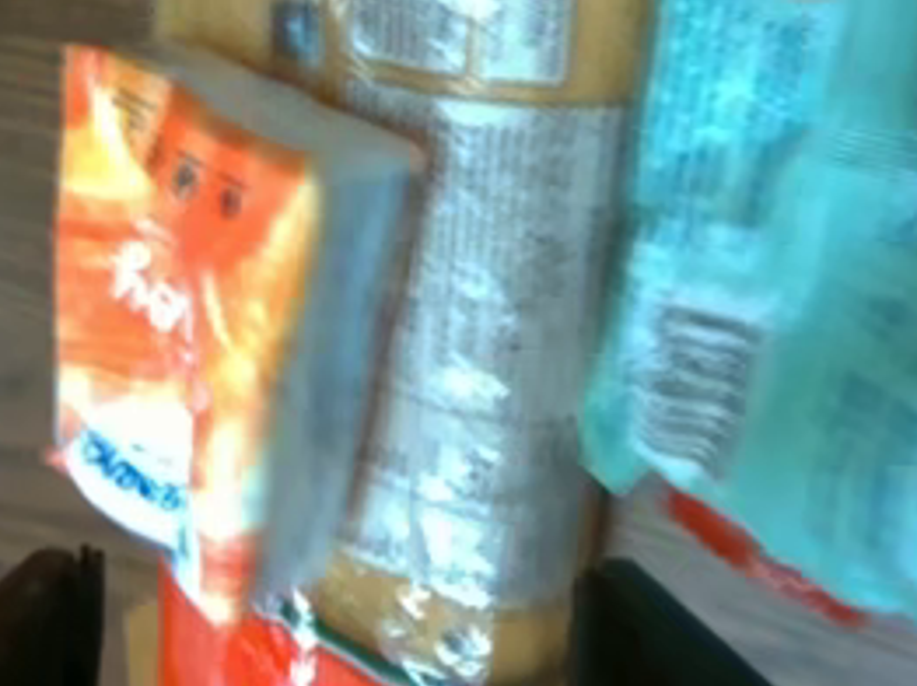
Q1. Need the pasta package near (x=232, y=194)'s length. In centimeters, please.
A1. 7.3

